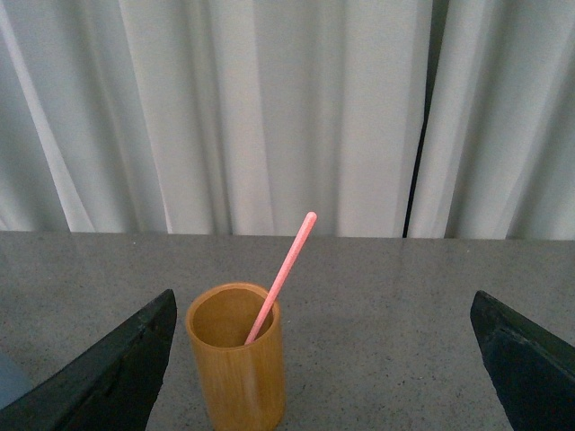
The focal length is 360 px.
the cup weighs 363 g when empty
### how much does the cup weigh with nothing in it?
363 g

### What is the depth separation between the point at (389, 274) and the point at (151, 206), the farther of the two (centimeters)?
13.8

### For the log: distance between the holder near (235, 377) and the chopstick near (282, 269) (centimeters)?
9.5

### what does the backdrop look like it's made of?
fabric

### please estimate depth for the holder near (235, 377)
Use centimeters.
28.9

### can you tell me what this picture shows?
a brownish-orange cup with a pink stick in it stands on a dark grey surface in front of a pale curtain, with dark gripper fingers at either side.

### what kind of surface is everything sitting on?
a flat dark grey surface

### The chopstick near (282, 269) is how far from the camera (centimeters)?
30.8

